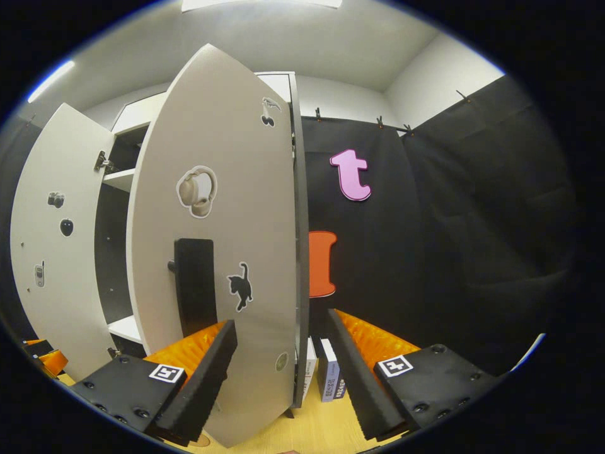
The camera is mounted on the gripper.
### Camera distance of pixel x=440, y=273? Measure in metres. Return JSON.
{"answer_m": 0.77}

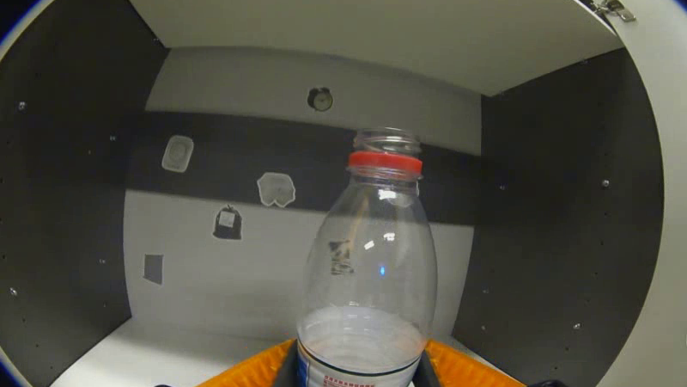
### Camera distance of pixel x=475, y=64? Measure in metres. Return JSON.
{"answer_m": 0.28}

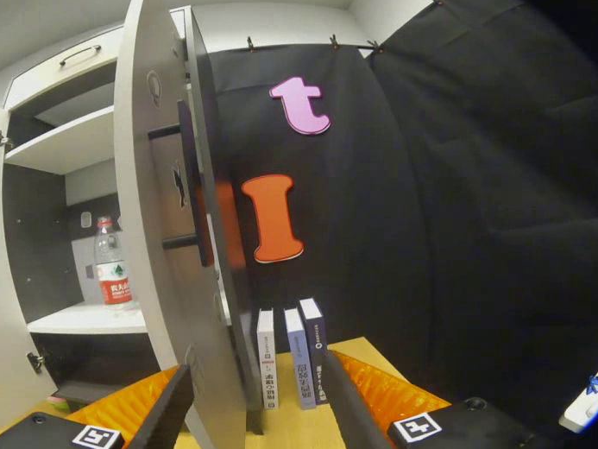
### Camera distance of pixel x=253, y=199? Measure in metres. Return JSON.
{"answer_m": 0.85}

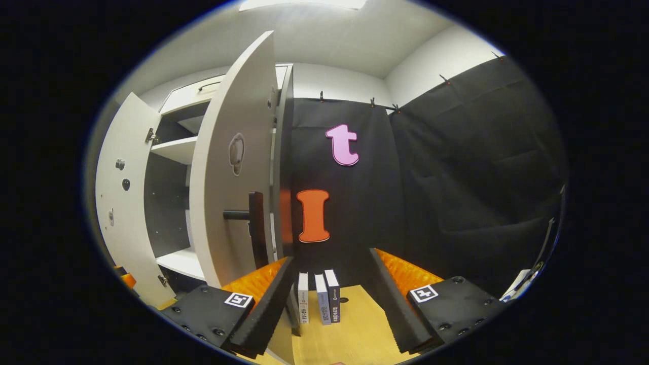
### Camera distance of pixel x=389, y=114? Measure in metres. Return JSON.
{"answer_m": 1.05}

